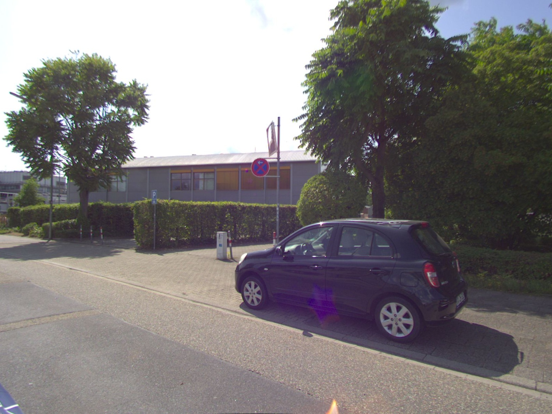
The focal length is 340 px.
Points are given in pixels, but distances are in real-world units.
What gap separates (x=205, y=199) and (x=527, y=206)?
31.1 m

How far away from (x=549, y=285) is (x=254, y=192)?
29801mm

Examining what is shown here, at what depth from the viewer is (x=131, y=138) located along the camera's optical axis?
2690 centimetres

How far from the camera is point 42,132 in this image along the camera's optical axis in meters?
19.4

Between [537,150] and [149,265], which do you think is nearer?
[537,150]

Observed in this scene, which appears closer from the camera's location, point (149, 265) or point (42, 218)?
point (149, 265)

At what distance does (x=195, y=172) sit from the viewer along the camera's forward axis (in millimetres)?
37181

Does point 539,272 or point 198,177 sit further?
point 198,177

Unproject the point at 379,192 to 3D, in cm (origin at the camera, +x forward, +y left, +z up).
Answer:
(1236, -362, 49)

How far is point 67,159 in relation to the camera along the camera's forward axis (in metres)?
21.3

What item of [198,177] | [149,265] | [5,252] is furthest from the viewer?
[198,177]

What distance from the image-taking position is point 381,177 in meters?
12.4

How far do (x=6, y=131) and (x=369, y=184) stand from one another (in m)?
21.5

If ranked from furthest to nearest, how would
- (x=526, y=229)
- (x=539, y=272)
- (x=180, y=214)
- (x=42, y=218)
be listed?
(x=42, y=218) > (x=180, y=214) > (x=526, y=229) > (x=539, y=272)

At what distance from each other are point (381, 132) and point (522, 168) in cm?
424

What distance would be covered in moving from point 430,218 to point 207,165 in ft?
99.7

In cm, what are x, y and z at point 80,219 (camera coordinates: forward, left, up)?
(2223, 1303, -83)

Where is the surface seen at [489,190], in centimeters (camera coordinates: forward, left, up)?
(945, -561, 41)

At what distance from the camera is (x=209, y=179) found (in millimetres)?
37231

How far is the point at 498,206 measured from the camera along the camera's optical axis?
963cm

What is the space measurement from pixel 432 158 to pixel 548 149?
7.95ft

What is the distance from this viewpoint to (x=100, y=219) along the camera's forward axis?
23.0m

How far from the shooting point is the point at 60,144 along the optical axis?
781 inches
